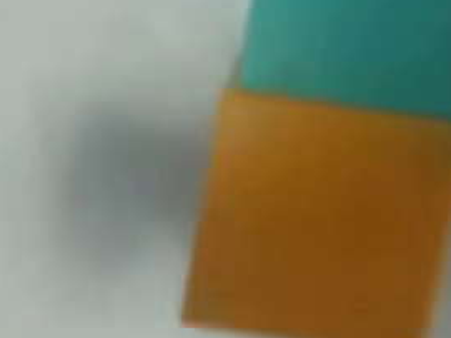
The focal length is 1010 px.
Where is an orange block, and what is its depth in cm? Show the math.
Pixel: (328, 205)
Endpoints: (204, 205), (444, 243)
Span in the image = √((444 − 204)² + (243 − 205)²) = 243 px
Real span ≈ 3.7 cm
Distance = focal length × real span / span in the image = 1010 × 3.7 / 243 = 15.4 cm
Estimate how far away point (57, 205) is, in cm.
19.5
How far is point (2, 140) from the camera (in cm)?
19.4
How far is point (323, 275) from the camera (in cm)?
15.5
